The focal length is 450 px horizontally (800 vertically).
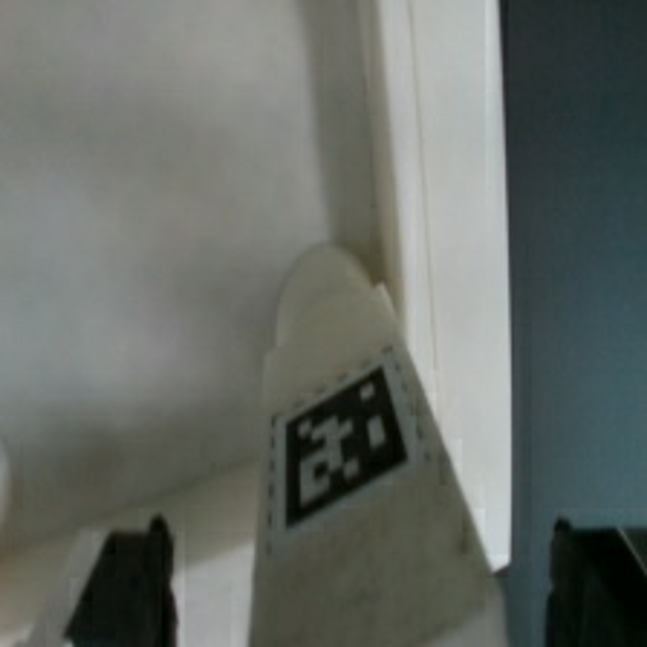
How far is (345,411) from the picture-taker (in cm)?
9.0

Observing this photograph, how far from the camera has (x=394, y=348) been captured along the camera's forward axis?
98mm

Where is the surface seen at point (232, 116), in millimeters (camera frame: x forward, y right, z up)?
(129, -27, 32)

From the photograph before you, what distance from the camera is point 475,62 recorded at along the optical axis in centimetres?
11.1

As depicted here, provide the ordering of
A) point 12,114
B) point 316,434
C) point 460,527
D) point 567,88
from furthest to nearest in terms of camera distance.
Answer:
point 567,88
point 12,114
point 316,434
point 460,527

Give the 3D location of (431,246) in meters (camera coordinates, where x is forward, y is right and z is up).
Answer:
(0.118, 0.027, 0.010)

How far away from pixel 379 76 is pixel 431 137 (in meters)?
0.015

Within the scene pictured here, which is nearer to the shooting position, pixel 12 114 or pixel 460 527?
pixel 460 527

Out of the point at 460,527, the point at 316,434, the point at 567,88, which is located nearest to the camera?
the point at 460,527

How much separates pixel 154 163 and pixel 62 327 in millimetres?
39

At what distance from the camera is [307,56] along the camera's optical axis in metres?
0.129

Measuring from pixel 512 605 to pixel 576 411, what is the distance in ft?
0.163

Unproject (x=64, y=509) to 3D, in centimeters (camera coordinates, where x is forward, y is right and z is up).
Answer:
(14.4, -8.3, -3.4)

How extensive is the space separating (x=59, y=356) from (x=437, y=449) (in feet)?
0.374

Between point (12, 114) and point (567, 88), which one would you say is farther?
point (567, 88)

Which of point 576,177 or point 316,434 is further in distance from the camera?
point 576,177

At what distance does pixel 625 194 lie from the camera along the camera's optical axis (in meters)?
0.155

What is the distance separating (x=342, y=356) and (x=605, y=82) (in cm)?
10.7

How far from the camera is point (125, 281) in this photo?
13.3 centimetres

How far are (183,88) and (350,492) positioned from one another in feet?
0.277

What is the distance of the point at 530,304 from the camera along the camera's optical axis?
0.515 ft

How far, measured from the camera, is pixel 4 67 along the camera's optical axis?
11.8cm

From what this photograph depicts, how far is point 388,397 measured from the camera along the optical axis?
0.289ft
